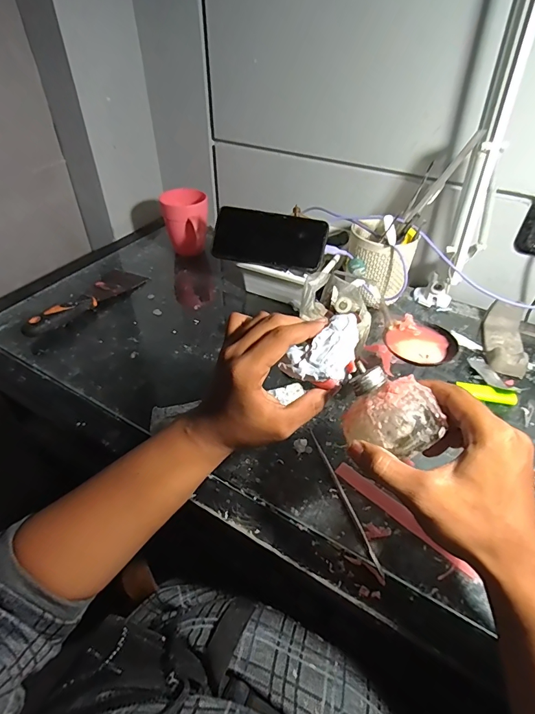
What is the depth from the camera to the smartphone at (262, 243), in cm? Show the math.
Edge pixels: (214, 230), (325, 247)
Actual size parallel to the image plane: about 16.7 cm
Apparent size = sqrt((325 - 214)^2 + (247 - 230)^2) = 112 px
Focal length: about 390 px
Distance = focal length * actual size / apparent size = 390 * 16.7 / 112 = 58.2 cm
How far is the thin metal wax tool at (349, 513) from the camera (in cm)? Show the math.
Edge pixels: (309, 429), (385, 580)
Actual size parallel to the image plane: about 16.6 cm
Apparent size = sqrt((385 - 309)^2 + (580 - 429)^2) = 169 px
Distance = focal length * actual size / apparent size = 390 * 16.6 / 169 = 38.3 cm
